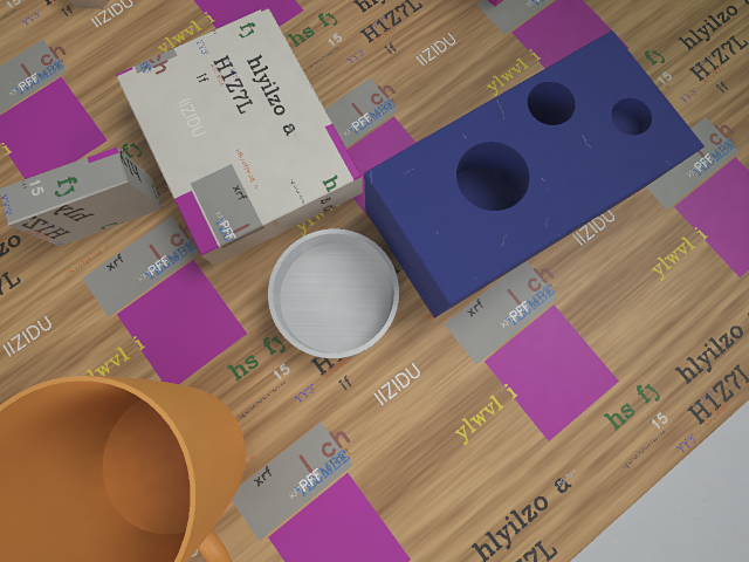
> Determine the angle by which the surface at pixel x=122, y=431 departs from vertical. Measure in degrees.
90
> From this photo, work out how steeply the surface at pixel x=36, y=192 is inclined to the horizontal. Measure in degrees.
0
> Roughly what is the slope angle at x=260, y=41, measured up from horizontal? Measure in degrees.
0
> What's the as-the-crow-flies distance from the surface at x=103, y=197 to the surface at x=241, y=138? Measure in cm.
8.1
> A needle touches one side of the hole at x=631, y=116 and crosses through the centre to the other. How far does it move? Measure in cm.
2.1
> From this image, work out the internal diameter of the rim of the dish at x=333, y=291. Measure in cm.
6.7
